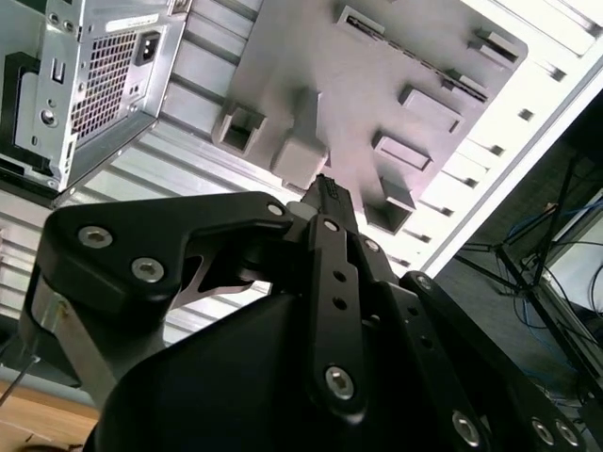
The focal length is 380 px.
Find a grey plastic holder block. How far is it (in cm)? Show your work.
Pixel: (356, 52)
Endpoints: (250, 36), (466, 135)
Apparent size = sqrt((466 - 250)^2 + (135 - 36)^2) = 238 px
Real size ≈ 21.6 cm
Distance from the camera = focal length * real size / apparent size = 380 * 21.6 / 238 = 34.5 cm
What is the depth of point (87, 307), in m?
0.073
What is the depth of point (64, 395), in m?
0.849
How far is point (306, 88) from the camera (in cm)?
33.6
